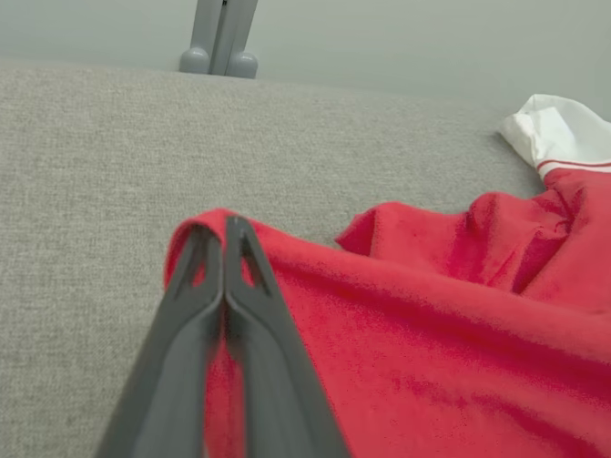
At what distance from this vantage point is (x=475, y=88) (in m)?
0.78

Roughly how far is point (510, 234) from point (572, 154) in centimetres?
14.0

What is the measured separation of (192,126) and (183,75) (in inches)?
2.59

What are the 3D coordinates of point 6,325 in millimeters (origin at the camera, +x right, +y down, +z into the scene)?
(-99, 33, 133)

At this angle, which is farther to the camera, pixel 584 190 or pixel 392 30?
pixel 392 30

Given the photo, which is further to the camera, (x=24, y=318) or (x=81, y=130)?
(x=81, y=130)

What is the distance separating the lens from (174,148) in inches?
8.70

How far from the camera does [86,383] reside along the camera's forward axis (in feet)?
0.43

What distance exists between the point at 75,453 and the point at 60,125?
0.16 metres

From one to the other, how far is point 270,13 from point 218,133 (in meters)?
0.40

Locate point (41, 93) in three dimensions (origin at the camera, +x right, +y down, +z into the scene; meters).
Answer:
(-0.145, -0.076, 0.218)

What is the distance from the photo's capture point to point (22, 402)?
0.398 feet

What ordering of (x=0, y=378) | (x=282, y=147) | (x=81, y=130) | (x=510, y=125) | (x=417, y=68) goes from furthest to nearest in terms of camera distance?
(x=417, y=68)
(x=510, y=125)
(x=282, y=147)
(x=81, y=130)
(x=0, y=378)

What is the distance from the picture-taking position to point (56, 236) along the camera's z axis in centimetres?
16.1

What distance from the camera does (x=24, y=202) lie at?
0.17 metres

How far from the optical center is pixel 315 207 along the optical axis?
225mm

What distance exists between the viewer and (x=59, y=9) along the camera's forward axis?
0.47m

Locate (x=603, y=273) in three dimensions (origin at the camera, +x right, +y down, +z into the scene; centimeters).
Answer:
(12.5, 1.9, 21.7)

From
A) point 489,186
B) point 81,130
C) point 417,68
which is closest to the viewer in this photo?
point 81,130

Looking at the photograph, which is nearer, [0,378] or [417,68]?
[0,378]

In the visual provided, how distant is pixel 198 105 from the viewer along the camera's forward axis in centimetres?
26.1

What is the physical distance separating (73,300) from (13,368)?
3.0 centimetres
